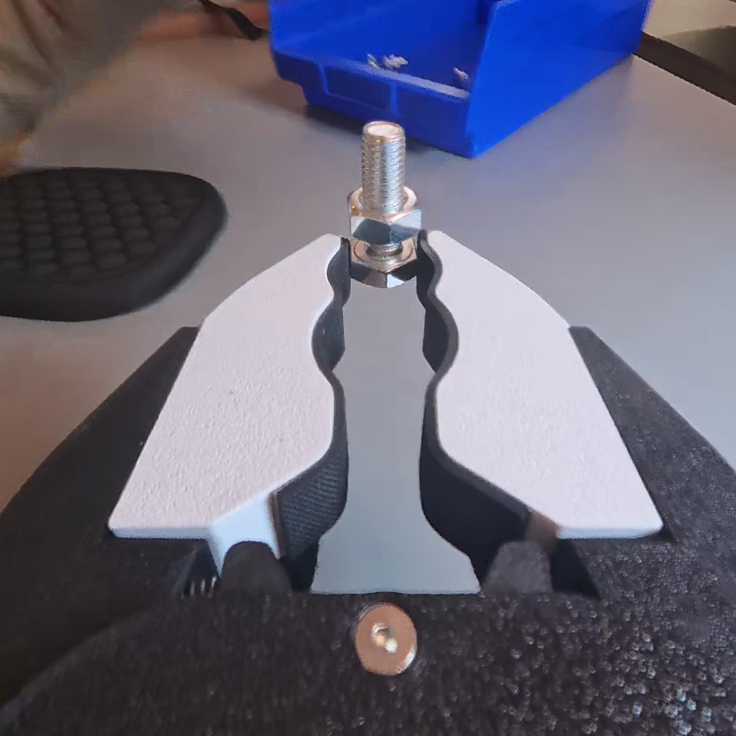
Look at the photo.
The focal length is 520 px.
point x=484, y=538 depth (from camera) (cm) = 7.5
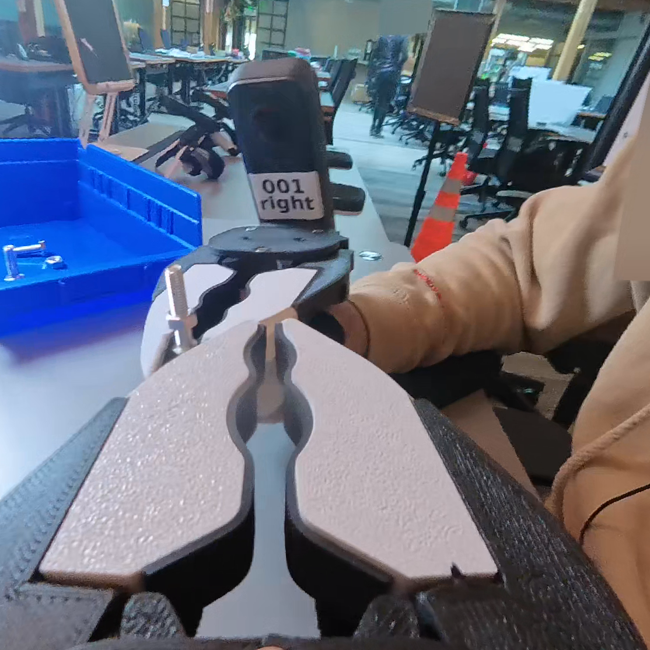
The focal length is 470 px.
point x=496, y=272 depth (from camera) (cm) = 40.5
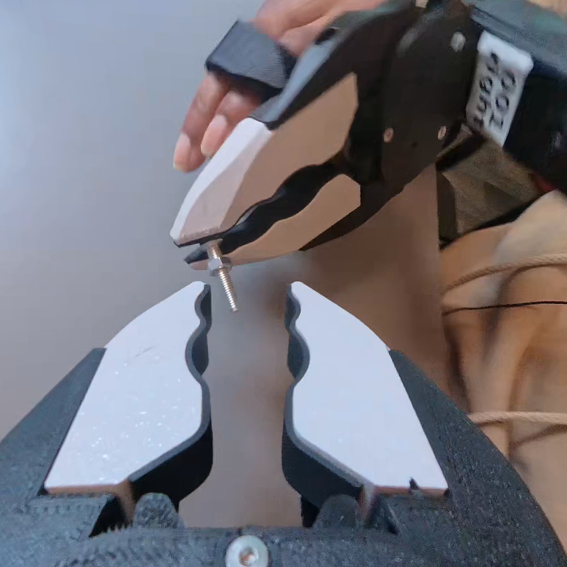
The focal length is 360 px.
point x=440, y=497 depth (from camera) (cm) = 6.2
